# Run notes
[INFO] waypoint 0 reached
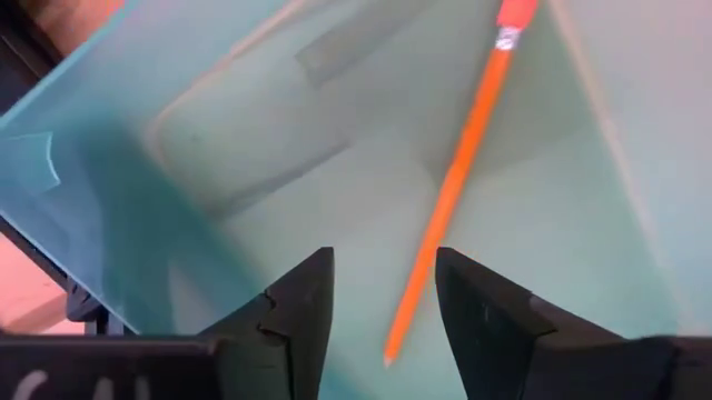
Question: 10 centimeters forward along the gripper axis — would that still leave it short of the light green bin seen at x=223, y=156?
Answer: No

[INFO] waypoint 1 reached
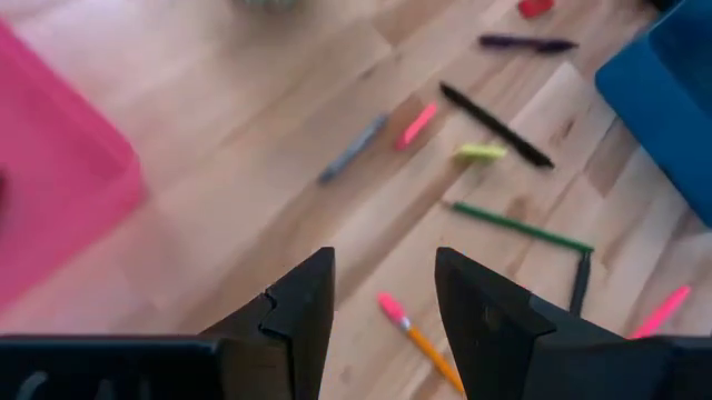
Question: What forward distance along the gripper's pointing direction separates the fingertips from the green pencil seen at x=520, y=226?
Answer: The gripper's remaining advance to be level with the green pencil seen at x=520, y=226 is 22.1 centimeters.

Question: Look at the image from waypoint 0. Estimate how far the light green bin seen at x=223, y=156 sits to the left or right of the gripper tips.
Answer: The left/right displacement of the light green bin seen at x=223, y=156 relative to the tool tip is 7.4 centimeters to the left.

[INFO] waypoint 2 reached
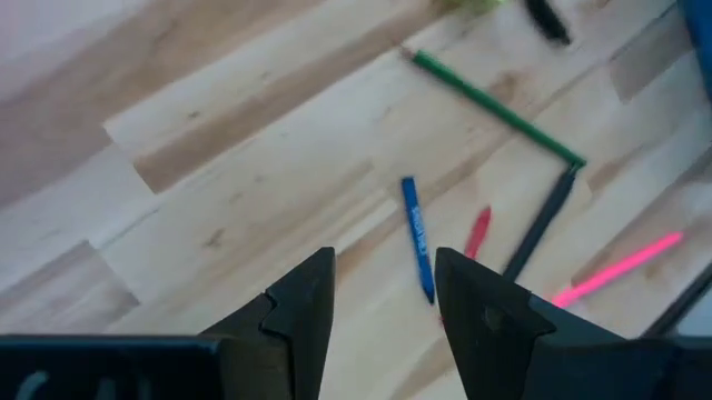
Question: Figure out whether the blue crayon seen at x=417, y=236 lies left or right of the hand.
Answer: The blue crayon seen at x=417, y=236 is positioned to the gripper's right.

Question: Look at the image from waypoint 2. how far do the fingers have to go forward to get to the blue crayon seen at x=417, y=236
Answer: Only counting the approach direction, the blue crayon seen at x=417, y=236 is forward of the fingertip plane by 12.4 centimeters.

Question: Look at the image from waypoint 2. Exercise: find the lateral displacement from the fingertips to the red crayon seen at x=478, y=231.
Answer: The lateral shift required before the jaws line up with the red crayon seen at x=478, y=231 is 7.6 centimeters to the right.

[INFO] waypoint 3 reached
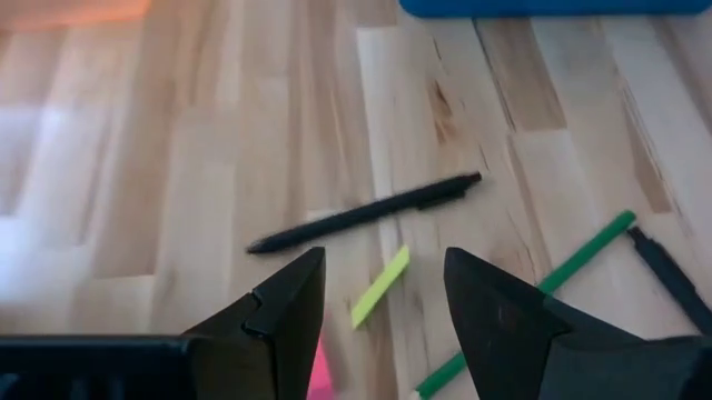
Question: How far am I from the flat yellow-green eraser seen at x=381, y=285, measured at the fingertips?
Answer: The distance separating the flat yellow-green eraser seen at x=381, y=285 from the fingertips is 7.9 centimeters.

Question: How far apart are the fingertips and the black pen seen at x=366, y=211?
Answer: The black pen seen at x=366, y=211 lies roughly 10.4 centimeters from the fingertips.

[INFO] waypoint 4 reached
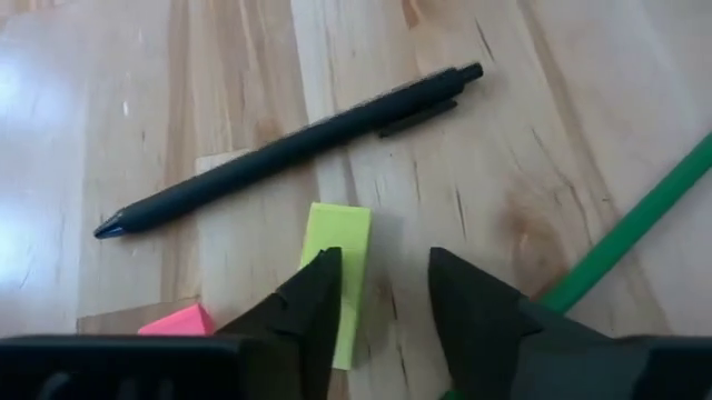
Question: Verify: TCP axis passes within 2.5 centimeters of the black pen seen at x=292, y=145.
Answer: No

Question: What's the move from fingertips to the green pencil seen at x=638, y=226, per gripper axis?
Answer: The move that takes the tool tip to the green pencil seen at x=638, y=226, in its own frame, is 7.7 centimeters to the right, 1.1 centimeters up and 0.5 centimeters forward.

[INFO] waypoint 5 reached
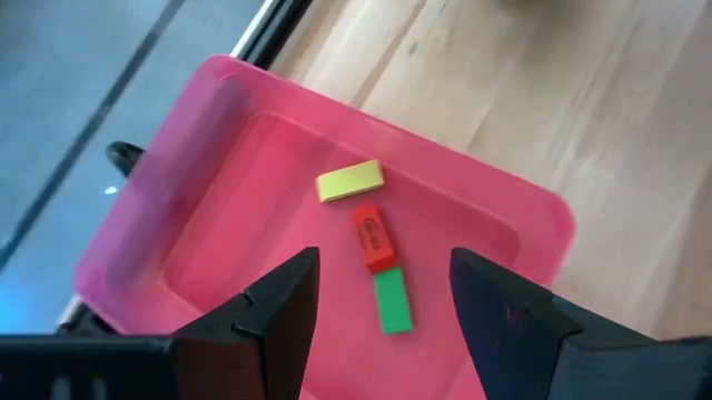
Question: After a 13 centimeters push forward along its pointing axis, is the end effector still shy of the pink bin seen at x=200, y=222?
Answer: Yes

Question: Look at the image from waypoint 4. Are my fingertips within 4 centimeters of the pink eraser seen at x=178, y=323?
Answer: No

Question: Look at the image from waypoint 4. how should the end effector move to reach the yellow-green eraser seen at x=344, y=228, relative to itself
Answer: To touch the yellow-green eraser seen at x=344, y=228, the robot must shift its gripper 1.5 centimeters to the left, 1.0 centimeters up and 0.6 centimeters forward.

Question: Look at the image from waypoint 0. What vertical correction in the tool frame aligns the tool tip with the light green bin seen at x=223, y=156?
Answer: The vertical component of the light green bin seen at x=223, y=156's offset from the gripper axis, in the wrist image, is 1.9 centimeters up.

